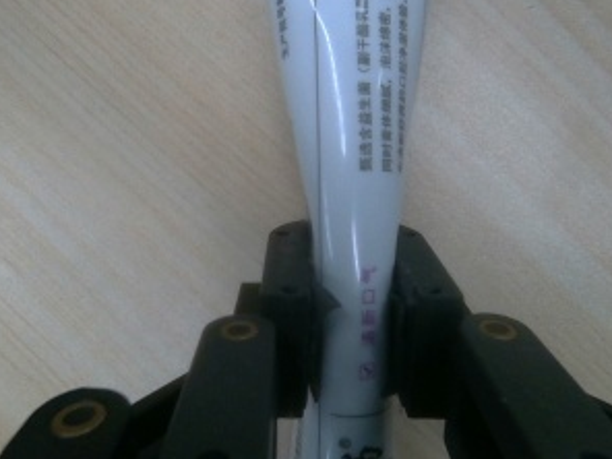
The camera sees the tube @ (356, 112) at a depth of 3 in.
The depth at point (410, 199) is 4 in.
The range from the camera to point (513, 296) is 5 in.
